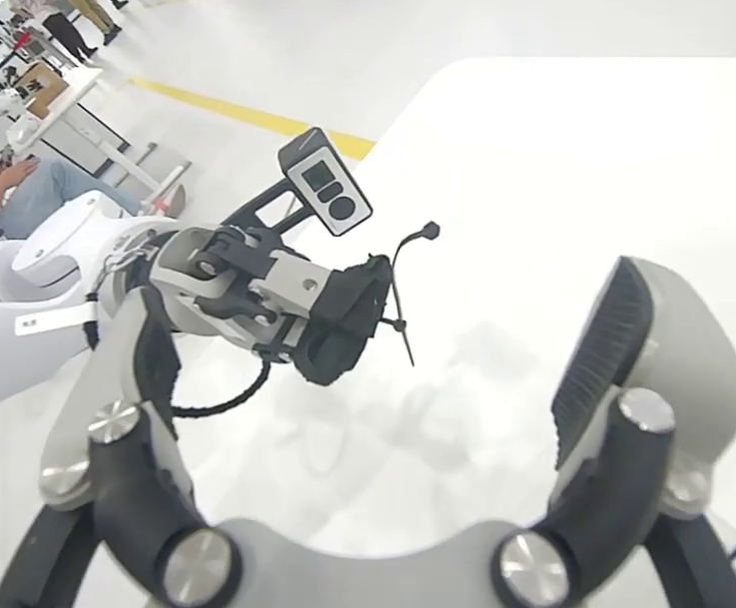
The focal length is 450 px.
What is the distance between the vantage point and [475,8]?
75.76 inches

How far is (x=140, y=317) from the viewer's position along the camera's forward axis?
4.00 inches

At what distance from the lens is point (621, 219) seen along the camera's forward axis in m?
0.350

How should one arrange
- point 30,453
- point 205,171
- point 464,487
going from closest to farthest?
1. point 464,487
2. point 30,453
3. point 205,171

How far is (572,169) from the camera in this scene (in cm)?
39.8

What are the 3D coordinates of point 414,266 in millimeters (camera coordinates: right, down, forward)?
(46, -40, 437)

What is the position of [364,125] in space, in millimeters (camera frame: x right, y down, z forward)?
(-14, -815, 1927)

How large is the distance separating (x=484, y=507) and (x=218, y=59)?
154.51 inches

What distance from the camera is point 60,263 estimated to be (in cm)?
28.6

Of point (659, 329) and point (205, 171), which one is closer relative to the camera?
point (659, 329)

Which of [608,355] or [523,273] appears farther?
[523,273]

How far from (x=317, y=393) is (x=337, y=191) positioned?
20.5cm

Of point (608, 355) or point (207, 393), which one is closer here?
point (608, 355)

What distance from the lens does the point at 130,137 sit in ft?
11.220

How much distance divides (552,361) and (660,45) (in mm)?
1526

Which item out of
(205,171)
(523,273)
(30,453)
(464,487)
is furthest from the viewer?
(205,171)

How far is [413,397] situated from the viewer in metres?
0.369

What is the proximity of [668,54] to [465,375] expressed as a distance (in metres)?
1.484

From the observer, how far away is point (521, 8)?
175.0cm

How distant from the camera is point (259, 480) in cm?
40.1

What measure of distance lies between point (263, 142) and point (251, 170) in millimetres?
215

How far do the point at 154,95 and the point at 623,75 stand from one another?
13.899 feet

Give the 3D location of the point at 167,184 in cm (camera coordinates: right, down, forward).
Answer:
(-117.6, -71.4, 254.5)
